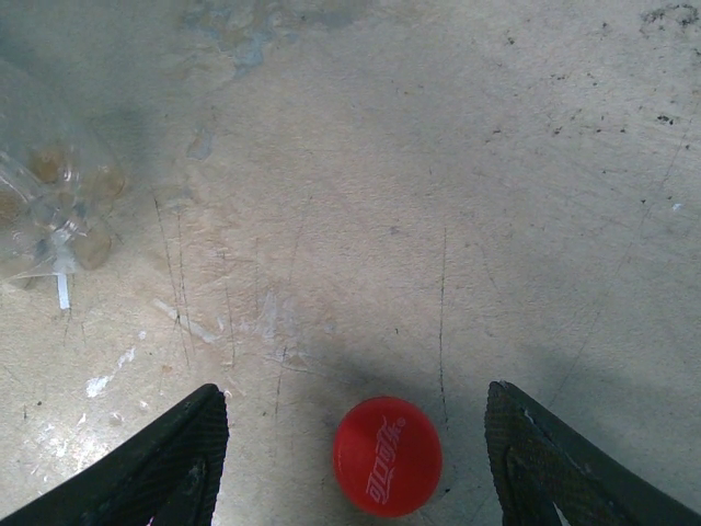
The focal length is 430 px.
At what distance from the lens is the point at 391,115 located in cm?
15.7

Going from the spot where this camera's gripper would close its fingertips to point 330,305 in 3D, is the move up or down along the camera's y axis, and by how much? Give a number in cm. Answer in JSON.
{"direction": "up", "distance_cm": 1.8}

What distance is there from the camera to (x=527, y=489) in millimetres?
80

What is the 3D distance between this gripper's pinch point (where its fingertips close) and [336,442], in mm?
28

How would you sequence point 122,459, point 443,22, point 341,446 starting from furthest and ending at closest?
point 443,22 > point 341,446 > point 122,459

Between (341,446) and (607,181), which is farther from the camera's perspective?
(607,181)

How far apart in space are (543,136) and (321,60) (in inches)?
3.46

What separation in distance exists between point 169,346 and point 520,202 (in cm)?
12.4

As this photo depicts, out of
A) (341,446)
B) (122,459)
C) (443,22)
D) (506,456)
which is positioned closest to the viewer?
(122,459)

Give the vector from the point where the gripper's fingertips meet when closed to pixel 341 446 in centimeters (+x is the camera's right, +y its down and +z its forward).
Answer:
(-0.4, 1.8, 2.0)

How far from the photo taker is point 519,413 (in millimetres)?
77

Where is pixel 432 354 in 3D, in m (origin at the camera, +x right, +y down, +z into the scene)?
(0.025, 0.028, 0.130)

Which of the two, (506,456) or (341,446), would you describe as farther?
(341,446)

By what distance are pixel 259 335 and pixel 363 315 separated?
3.3 cm

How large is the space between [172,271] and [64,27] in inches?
4.89

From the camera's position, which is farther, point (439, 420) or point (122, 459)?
point (439, 420)

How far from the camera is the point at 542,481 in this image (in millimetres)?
69

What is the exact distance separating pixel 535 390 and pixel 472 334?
0.024 metres

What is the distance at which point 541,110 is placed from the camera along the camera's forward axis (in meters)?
0.154

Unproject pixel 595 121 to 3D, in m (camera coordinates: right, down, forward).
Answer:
(0.087, -0.050, 0.152)

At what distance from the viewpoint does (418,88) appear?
0.160m

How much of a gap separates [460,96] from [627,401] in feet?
0.374

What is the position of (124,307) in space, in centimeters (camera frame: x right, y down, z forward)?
(-7.4, 1.5, 14.0)

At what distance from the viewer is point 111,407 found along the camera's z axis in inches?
5.15

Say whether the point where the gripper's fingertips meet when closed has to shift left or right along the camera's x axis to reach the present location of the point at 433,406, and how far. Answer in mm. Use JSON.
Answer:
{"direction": "right", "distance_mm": 23}

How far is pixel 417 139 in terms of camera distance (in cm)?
15.3

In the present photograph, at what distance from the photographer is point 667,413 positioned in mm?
121
